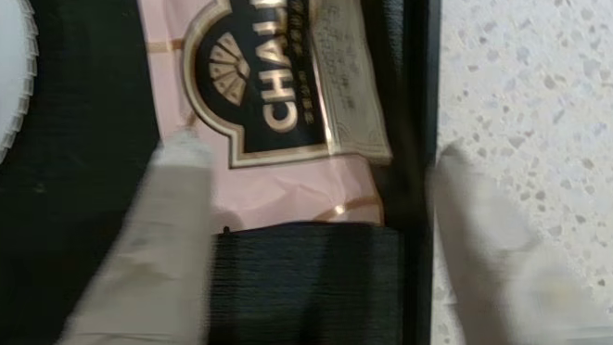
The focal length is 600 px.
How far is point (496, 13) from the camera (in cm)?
16.5
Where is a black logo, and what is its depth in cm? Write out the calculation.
Pixel: (251, 83)
Endpoints: (184, 70), (312, 59)
Apparent span = √((312 − 184)² + (70 − 59)²) = 128 px
Real span ≈ 3.5 cm
Depth = focal length × real span ÷ apparent span = 600 × 3.5 ÷ 128 = 16.4 cm
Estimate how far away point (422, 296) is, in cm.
17.4
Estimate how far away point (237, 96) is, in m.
0.162
